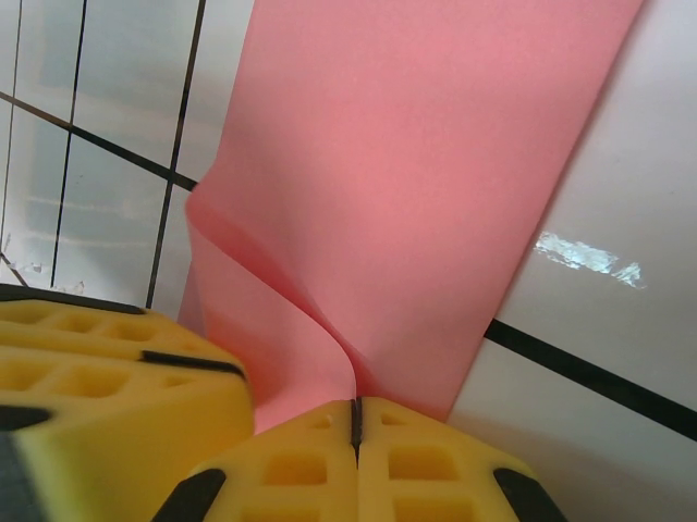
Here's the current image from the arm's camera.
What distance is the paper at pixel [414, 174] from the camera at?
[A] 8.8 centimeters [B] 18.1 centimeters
A
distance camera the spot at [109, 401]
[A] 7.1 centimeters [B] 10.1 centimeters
A
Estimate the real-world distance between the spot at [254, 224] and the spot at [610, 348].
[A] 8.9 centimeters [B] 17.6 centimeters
A
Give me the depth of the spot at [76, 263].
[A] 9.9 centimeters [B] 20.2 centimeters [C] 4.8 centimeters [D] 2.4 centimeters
B
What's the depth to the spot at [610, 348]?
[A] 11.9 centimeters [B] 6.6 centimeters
B
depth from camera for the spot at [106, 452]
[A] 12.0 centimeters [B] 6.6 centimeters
B
